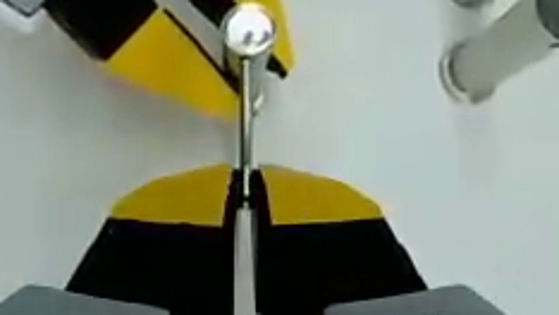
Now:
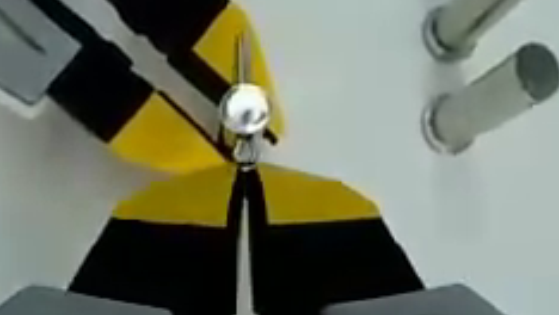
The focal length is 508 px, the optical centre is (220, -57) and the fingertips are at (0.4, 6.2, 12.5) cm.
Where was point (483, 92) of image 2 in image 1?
[504, 39]
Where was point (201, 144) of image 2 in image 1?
[206, 69]
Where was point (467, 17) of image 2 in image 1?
out of view
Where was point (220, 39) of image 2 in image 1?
out of view
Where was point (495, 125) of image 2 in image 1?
[517, 70]
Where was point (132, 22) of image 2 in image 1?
out of view
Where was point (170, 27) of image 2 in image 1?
out of view
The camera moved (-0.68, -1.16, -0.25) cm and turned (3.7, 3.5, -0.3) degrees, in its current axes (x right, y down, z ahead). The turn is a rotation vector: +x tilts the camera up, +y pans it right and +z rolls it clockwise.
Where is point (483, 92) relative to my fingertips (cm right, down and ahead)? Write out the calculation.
Match in image 1: (504, 39)
Lens distortion: too large to triangulate
Depth by eye ≈ 14.7 cm
Right of the camera ≈ 8.7 cm
Down from the camera ≈ 4.9 cm
Offset = (right, down, depth) − fingertips = (8.7, 4.9, 14.7) − (0.4, 6.2, 12.5) = (8.3, -1.3, 2.2) cm
Between the fingers? no
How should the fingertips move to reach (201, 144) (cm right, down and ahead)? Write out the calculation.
Match in image 1: (206, 69)
Lens distortion: too large to triangulate
Depth by eye ≈ 13.4 cm
Right of the camera ≈ -0.5 cm
Down from the camera ≈ 5.6 cm
Offset = (right, down, depth) − fingertips = (-0.5, 5.6, 13.4) − (0.4, 6.2, 12.5) = (-0.9, -0.6, 0.9) cm
Between the fingers? maybe
